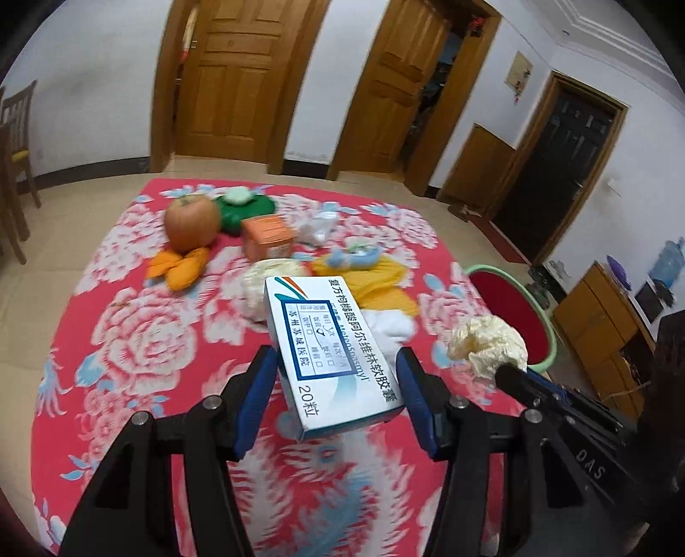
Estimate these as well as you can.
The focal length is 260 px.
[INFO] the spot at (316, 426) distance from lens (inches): 3.5
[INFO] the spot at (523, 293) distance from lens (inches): 18.6
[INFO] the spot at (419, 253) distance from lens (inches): 16.6
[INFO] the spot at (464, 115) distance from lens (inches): 69.4
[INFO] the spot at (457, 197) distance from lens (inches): 96.0
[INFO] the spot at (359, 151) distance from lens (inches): 84.3
